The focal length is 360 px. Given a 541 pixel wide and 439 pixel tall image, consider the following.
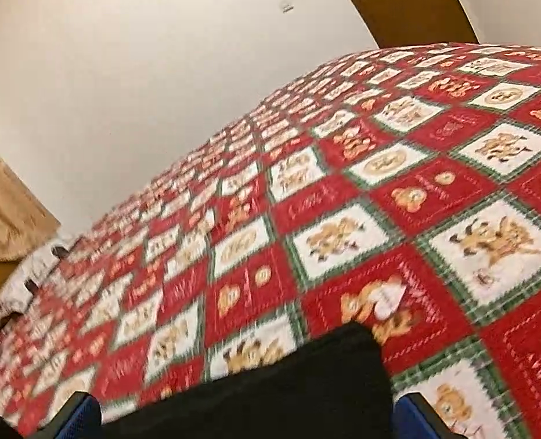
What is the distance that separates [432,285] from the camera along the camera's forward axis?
21.5 centimetres

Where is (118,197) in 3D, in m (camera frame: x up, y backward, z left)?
(0.188, -2.378, 1.062)

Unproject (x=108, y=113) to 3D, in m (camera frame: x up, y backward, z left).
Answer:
(0.769, -2.190, 1.069)

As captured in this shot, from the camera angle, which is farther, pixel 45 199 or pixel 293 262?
pixel 45 199

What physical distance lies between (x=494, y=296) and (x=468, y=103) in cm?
32.3

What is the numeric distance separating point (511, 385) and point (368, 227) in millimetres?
180

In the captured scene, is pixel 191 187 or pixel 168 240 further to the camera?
pixel 191 187

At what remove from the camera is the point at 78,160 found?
225.0 cm

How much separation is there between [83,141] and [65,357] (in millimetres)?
2160

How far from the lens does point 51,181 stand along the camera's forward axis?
7.195 feet

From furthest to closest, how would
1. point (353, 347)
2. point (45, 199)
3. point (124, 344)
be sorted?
point (45, 199) > point (124, 344) > point (353, 347)

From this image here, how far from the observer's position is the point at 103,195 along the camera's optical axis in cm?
235.8

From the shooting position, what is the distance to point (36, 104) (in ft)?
6.76

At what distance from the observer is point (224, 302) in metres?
0.33

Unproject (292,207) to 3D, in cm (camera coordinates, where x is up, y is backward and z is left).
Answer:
(1.4, -41.5, -2.6)

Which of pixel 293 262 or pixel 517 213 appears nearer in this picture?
pixel 517 213

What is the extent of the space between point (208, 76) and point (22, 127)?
1375mm

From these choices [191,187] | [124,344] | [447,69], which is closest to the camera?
[124,344]

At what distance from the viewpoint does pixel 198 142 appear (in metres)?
2.34

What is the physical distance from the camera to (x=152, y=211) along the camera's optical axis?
909 mm

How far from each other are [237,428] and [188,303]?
206 mm

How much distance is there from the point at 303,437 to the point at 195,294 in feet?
0.81

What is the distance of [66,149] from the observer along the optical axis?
7.243ft
